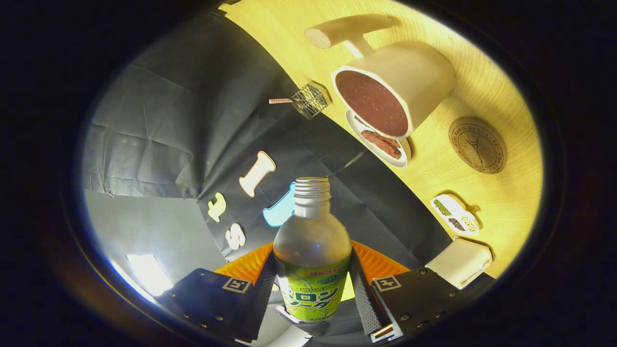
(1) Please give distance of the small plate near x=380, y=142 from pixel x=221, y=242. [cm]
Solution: 131.8
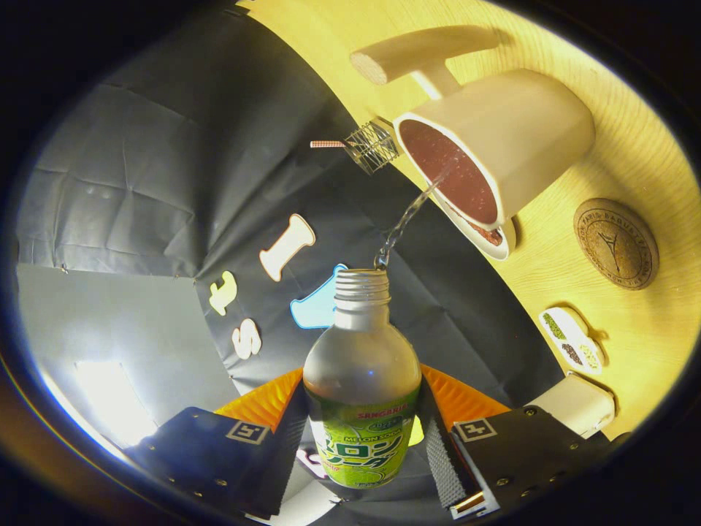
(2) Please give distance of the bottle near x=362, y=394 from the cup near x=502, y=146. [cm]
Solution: 13.4
